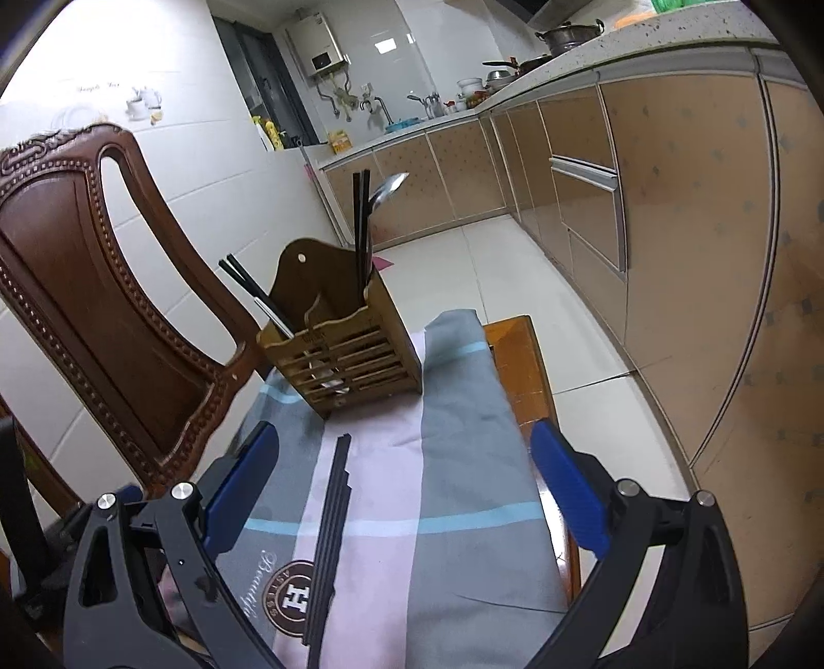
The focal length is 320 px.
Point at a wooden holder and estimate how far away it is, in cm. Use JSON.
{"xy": [353, 354], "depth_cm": 33.2}
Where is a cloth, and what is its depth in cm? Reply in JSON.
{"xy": [447, 570], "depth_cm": 18.2}
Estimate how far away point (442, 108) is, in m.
1.851
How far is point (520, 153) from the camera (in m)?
1.159
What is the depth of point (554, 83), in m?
0.546
